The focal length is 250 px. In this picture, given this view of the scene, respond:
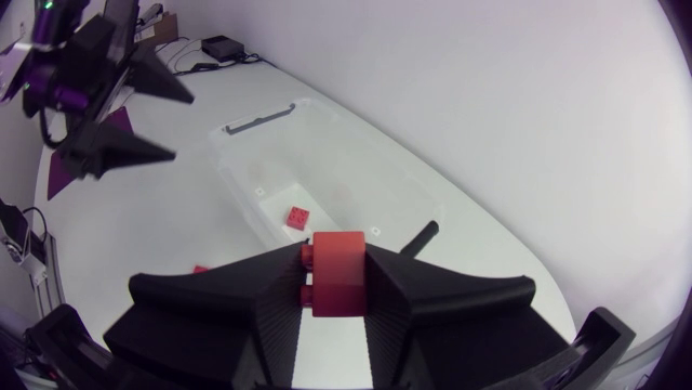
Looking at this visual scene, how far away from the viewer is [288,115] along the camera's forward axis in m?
0.38

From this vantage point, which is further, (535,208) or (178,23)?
(178,23)

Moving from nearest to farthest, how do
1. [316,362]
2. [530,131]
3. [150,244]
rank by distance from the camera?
[316,362] → [150,244] → [530,131]

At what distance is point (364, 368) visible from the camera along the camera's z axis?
0.28 m

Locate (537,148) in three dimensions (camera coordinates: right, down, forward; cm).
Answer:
(42.6, -7.1, 38.8)

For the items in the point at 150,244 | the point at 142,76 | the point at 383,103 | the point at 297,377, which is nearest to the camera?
the point at 142,76

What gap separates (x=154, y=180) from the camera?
0.43 meters

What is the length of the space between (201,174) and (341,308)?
0.48 m

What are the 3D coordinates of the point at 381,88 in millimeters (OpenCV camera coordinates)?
(118, -248, 609)

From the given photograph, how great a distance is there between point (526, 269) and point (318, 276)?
59.8 cm

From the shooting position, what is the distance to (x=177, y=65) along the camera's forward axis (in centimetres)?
79.5

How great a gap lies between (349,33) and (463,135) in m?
0.40

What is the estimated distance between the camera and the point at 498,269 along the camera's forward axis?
0.42 meters

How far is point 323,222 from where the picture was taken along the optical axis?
0.44 meters

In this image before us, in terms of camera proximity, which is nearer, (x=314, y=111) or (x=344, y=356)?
(x=344, y=356)

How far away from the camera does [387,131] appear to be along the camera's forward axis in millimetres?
665

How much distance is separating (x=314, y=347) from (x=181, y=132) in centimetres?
57.1

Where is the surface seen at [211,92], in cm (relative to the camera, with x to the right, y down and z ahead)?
(-39.7, -28.6, 67.5)

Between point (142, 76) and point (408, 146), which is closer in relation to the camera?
point (142, 76)

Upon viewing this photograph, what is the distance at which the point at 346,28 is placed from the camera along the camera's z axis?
57.6cm

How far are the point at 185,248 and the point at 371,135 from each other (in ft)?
1.68

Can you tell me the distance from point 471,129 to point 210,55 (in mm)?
1039

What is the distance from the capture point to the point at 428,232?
0.794 ft
